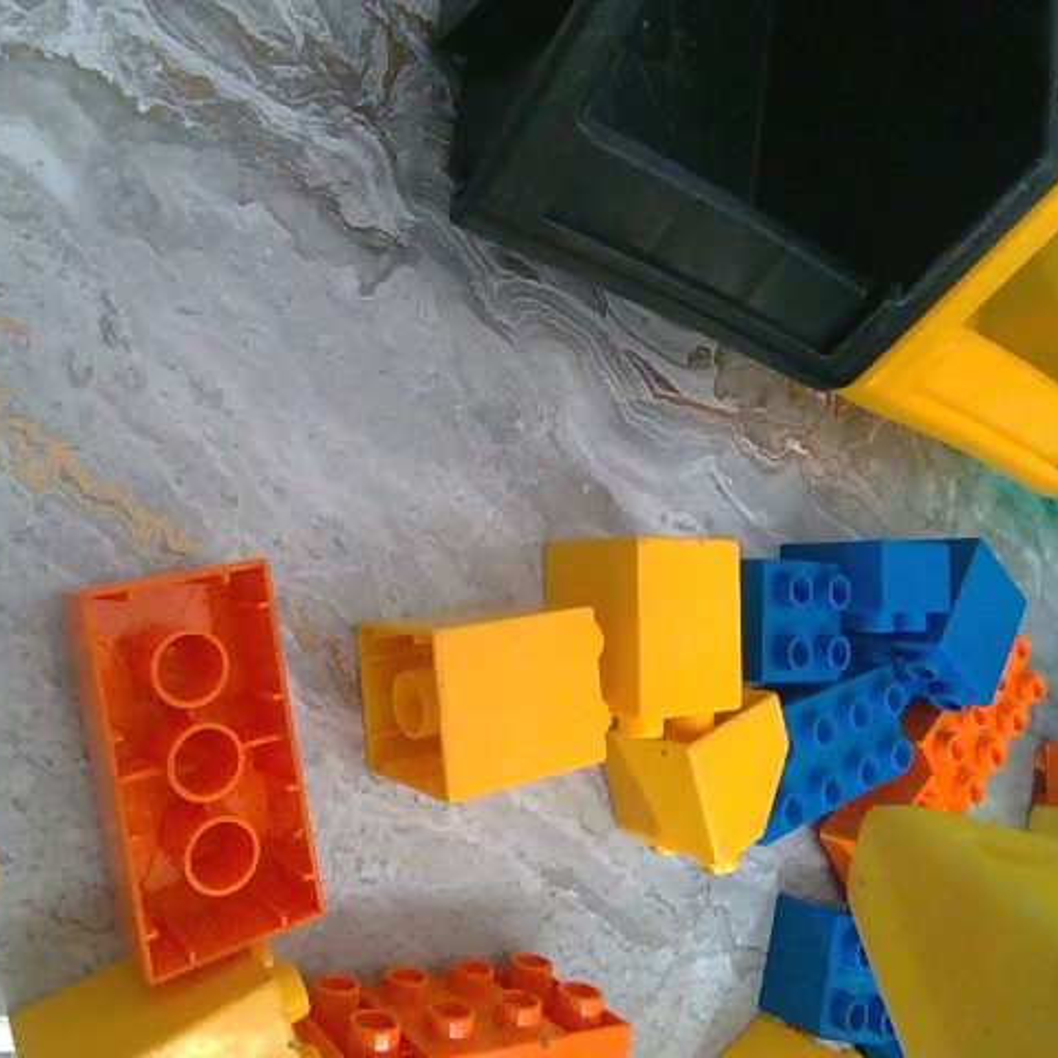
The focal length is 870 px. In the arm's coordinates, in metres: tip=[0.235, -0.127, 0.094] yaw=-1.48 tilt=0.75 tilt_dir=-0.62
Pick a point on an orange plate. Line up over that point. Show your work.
Orange plate: at (179, 662)
Spot straight below the gripper: (230, 769)
Gap right in the image: about -0.007 m
Gap up in the image: about 0.019 m
Image right, in the arm's axes = (cos(yaw), sin(yaw)) = (cos(-1.48), sin(-1.48)) = (0.091, -0.996)
Image up, in the arm's axes = (-sin(yaw), cos(yaw)) = (0.996, 0.091)
Move = gap right * image right + gap up * image up = -0.007 * (0.091, -0.996) + 0.019 * (0.996, 0.091) = (0.018, 0.009) m
New position = tip + move = (0.235, -0.127) + (0.018, 0.009) = (0.253, -0.118) m
Distance to move = sqrt(0.018^2 + 0.009^2) = 0.02012 m
Lined up before the move (within 0.02 m)? 0.02012 >= 0.02, so no
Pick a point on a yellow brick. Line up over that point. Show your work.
Yellow brick: at (664, 596)
Spot straight below the gripper: (230, 769)
Gap right in the image: about 0.091 m
Gap up in the image: about 0.030 m
Image right, in the arm's axes = (cos(yaw), sin(yaw)) = (cos(-1.48), sin(-1.48)) = (0.091, -0.996)
Image up, in the arm's axes = (-sin(yaw), cos(yaw)) = (0.996, 0.091)
Move = gap right * image right + gap up * image up = 0.091 * (0.091, -0.996) + 0.030 * (0.996, 0.091) = (0.038, -0.088) m
New position = tip + move = (0.235, -0.127) + (0.038, -0.088) = (0.273, -0.215) m
Distance to move = sqrt(0.038^2 + (-0.088)^2) = 0.096 m
Lined up before the move (within 0.02 m)? 0.096 >= 0.02, so no
